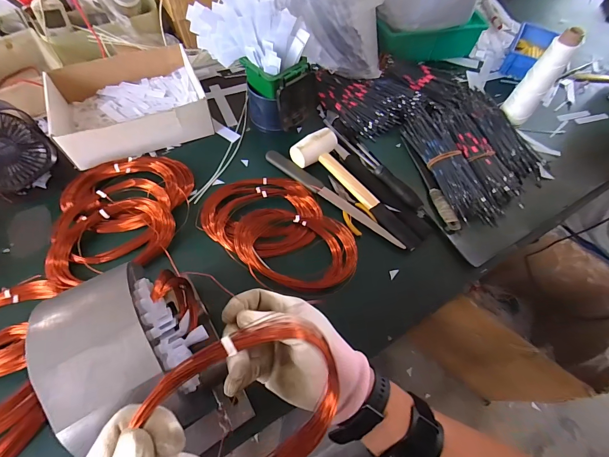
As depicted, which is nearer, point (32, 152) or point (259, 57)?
point (259, 57)

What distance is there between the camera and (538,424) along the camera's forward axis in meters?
1.07

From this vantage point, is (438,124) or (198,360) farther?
(438,124)

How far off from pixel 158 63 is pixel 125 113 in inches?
5.03

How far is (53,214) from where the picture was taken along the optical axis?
0.52 metres

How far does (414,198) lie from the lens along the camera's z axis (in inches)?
20.33

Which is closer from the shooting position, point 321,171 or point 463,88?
point 321,171

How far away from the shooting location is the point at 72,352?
0.22 metres

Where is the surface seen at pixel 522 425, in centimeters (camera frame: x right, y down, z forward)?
(73.6, 66.8, 107.9)

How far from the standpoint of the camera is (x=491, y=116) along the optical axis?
61.4 centimetres

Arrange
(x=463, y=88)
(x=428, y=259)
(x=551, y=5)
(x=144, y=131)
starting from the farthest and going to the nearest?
(x=551, y=5), (x=463, y=88), (x=144, y=131), (x=428, y=259)

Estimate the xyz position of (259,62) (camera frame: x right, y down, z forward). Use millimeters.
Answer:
(-72, -262, 504)

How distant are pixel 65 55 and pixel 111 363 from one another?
0.72 meters

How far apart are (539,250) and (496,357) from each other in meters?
0.36

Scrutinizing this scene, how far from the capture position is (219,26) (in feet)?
1.56

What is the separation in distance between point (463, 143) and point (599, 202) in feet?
2.13

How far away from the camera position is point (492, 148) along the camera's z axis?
0.57m

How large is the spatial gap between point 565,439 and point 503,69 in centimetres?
118.8

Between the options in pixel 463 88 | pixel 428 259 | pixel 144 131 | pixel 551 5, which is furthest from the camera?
pixel 551 5

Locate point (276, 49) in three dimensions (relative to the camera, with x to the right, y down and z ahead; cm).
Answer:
(-4.3, -28.0, 49.9)

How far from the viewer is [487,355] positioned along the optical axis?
2.969 ft

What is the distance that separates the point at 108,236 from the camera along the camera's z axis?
21.15 inches

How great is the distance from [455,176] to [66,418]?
1.824 feet
